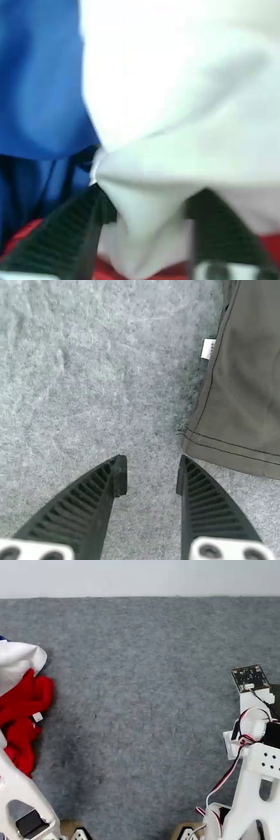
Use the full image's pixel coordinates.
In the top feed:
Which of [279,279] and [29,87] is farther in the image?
[29,87]

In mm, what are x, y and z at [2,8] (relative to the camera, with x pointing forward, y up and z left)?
(109, 50, 52)

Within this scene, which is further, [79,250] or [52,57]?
[52,57]

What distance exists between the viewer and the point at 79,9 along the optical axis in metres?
0.118

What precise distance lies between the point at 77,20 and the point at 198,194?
0.280 feet

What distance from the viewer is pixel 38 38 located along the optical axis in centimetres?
11.4

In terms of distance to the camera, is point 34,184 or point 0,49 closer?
point 0,49

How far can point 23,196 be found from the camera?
0.419 ft

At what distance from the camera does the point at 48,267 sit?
0.082 meters

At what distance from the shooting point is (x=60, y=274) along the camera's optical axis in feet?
0.264

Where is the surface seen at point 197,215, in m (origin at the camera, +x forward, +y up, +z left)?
(0.102, -0.026, -0.020)

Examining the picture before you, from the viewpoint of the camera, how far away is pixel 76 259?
0.282 ft

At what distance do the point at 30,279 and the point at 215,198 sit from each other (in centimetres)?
7.0

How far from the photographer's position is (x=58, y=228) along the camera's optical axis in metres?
0.096

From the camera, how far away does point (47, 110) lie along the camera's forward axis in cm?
11.2

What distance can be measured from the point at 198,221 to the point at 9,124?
0.077 m
